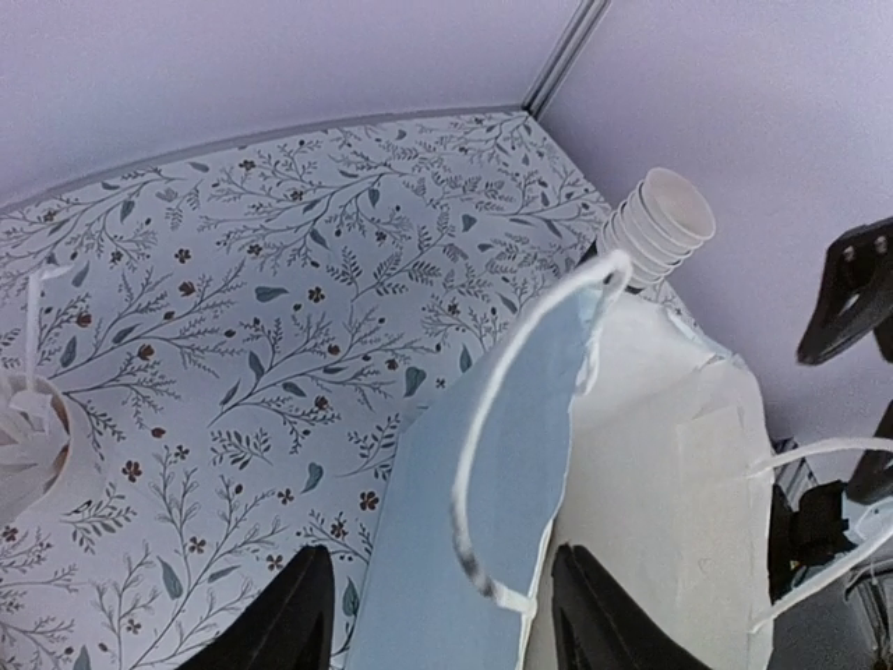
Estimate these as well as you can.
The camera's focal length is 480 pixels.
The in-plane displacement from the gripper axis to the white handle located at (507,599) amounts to 1.8 centimetres to the right and 3.3 centimetres down.
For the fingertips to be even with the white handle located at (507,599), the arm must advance 1.2 centimetres.
